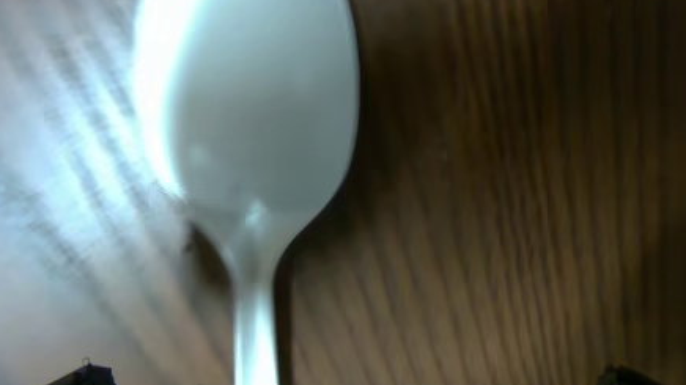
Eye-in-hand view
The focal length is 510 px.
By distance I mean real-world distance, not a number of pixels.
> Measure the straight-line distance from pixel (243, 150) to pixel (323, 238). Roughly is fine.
My estimate is 1 in.
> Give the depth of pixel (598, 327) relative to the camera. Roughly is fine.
I'd estimate 5 in.
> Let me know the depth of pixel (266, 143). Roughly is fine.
Estimated at 4 in.
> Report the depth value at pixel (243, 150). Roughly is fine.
Depth: 4 in.
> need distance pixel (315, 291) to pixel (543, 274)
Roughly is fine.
It comes to 2 in.
